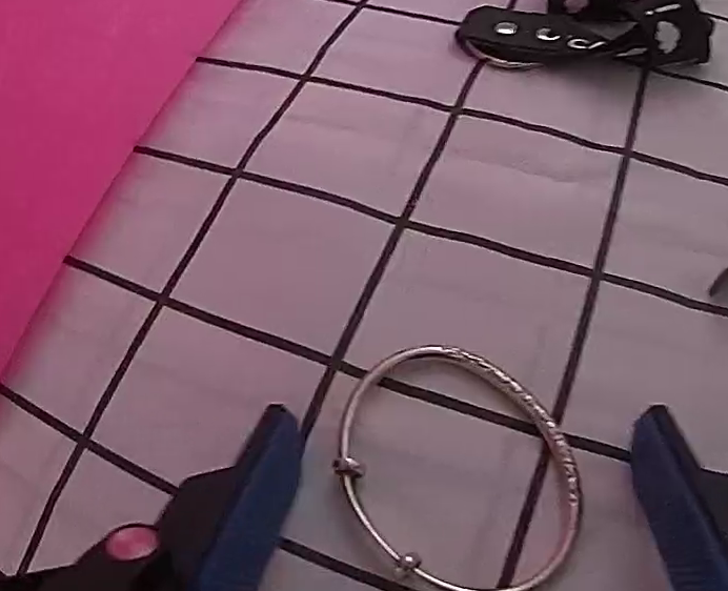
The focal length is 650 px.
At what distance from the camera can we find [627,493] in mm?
113

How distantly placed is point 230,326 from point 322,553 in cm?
5.5

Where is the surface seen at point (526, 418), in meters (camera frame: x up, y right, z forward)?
(-0.025, 0.032, 0.125)

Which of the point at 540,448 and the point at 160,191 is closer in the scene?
the point at 540,448

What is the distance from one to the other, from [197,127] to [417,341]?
0.093 meters

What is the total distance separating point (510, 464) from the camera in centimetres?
12.1

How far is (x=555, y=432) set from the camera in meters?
0.121

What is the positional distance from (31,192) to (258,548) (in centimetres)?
9.6

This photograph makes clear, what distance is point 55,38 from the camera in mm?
125

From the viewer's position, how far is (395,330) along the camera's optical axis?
139mm

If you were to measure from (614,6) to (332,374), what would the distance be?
135 millimetres

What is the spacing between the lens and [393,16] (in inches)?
7.65

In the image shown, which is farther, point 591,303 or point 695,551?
point 591,303

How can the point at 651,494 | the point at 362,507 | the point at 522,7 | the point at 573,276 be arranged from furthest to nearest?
the point at 522,7 → the point at 573,276 → the point at 362,507 → the point at 651,494

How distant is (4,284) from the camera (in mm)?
135

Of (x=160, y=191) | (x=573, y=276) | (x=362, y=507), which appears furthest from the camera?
(x=160, y=191)

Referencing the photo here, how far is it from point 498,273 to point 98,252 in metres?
0.103

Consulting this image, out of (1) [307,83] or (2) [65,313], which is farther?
(1) [307,83]

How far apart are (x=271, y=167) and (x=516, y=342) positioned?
7.9 cm

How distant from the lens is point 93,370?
14.4 centimetres

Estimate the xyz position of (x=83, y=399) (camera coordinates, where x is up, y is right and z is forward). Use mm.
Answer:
(-25, -66, 140)

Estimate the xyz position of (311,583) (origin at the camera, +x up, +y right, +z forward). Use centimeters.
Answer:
(-5.4, -1.1, 11.4)

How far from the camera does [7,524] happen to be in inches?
4.98
